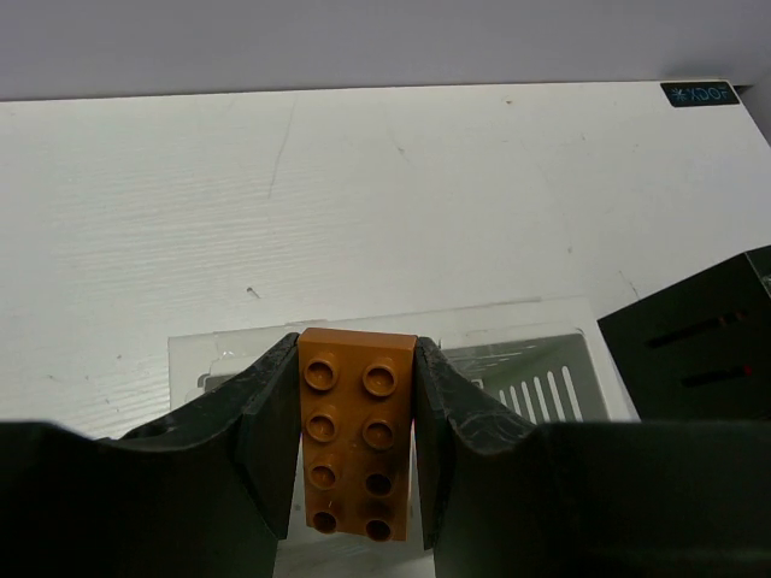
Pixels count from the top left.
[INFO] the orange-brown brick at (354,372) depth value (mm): 129
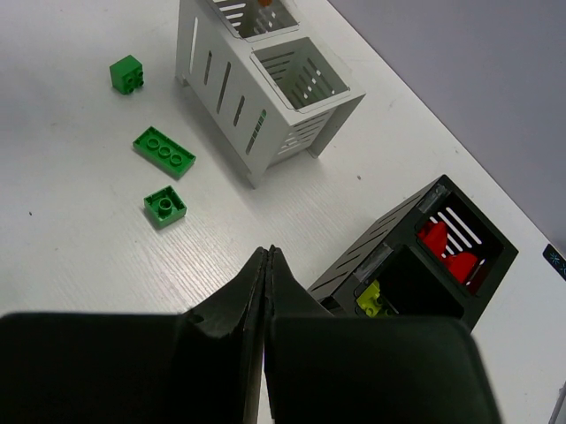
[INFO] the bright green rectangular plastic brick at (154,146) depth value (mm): 393
